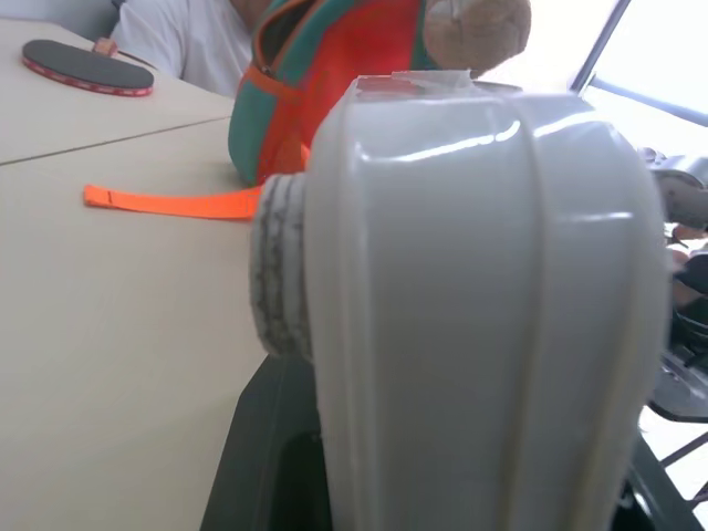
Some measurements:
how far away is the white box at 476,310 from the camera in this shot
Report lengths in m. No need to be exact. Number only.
0.05
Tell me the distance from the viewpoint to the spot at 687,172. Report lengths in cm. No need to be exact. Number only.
36
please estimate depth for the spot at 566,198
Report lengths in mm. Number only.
50
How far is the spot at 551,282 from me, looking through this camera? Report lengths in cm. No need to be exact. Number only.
5
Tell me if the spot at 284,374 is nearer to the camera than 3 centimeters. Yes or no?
no
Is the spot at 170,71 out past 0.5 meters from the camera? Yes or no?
yes
